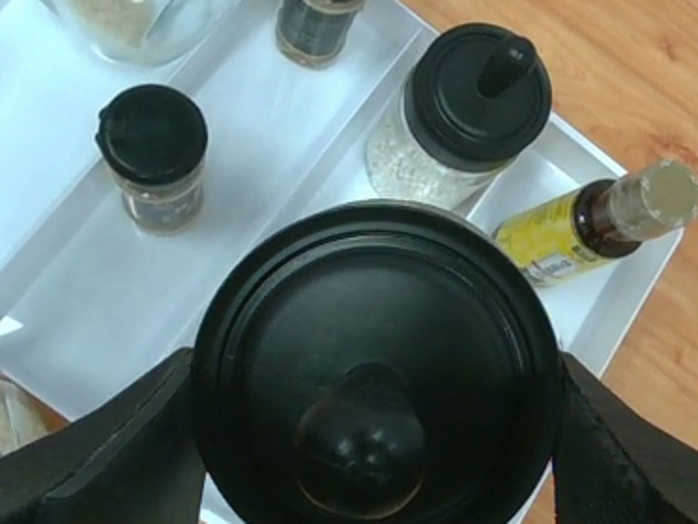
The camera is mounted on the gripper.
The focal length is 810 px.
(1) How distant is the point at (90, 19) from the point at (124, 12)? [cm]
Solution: Just about 1.8 cm.
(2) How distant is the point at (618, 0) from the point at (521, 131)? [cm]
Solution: Just about 21.4 cm.
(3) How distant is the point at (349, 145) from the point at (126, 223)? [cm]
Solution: Just about 12.5 cm.
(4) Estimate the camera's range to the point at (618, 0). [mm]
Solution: Somewhere near 500 mm.
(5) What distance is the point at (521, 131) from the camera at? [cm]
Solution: Maybe 34.4 cm.
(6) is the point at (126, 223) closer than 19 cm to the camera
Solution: no
